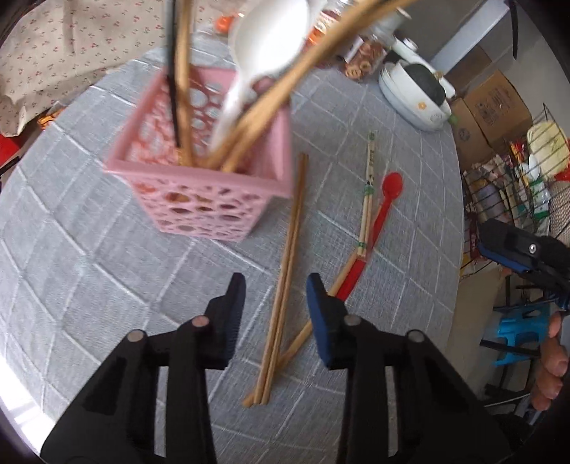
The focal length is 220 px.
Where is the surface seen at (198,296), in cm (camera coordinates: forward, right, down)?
(15.2, -5.8, 5.4)

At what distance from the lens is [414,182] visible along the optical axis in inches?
10.86

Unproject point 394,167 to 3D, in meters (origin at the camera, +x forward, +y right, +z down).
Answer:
(0.269, 0.168, -0.081)

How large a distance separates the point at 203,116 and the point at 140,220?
0.096 metres

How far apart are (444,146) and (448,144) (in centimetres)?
3.5

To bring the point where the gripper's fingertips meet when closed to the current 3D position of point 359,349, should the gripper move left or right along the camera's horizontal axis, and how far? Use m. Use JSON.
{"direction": "right", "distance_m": 0.029}

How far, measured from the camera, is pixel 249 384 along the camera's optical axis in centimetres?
14.1

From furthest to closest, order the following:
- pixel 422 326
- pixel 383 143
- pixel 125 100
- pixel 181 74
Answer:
pixel 383 143, pixel 422 326, pixel 125 100, pixel 181 74

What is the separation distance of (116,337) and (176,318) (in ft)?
0.186

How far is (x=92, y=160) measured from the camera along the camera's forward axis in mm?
150

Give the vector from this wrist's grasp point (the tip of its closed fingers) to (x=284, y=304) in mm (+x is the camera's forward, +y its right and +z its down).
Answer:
(33, 8, 28)

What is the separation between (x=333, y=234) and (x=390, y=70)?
36.5cm

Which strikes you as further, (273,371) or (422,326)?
(422,326)

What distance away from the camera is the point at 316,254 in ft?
0.631

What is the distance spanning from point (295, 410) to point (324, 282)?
12.3 cm

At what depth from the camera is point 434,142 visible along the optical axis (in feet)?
1.149

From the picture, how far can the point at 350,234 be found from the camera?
21.0cm

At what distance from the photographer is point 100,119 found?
16.2cm

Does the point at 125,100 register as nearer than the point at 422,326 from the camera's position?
Yes

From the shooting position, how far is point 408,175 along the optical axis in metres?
0.275

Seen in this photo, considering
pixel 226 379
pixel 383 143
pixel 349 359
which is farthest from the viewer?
pixel 383 143

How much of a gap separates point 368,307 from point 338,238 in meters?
0.076

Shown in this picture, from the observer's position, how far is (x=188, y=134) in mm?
113

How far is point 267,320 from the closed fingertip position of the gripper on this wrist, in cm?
5.2

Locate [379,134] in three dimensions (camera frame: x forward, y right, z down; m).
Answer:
(0.283, 0.156, -0.135)

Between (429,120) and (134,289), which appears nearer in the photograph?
(134,289)

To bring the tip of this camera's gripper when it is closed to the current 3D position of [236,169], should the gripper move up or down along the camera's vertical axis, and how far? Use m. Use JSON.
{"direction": "up", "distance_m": 0.068}
